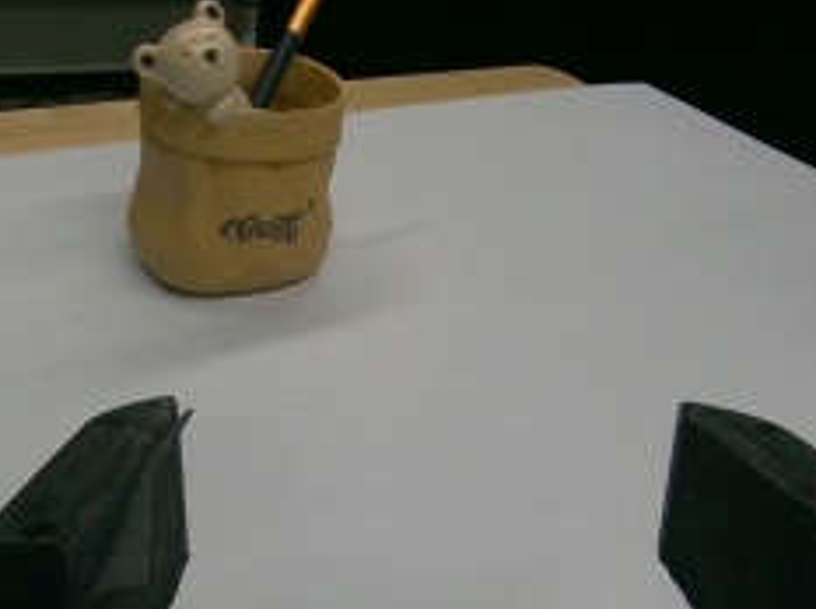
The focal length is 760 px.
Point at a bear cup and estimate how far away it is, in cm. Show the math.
Position in the image: (229, 201)
Opposite edges: (138, 175), (330, 175)
Apparent size = 330 − 138 = 192 px
Actual size ≈ 7.5 cm
Depth = focal length × actual size / apparent size = 760 × 7.5 / 192 = 29.7 cm
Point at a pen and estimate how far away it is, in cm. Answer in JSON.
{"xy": [285, 50], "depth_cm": 30.4}
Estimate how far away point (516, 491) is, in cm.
26.1
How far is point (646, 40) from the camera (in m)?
1.008
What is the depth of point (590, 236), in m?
0.415
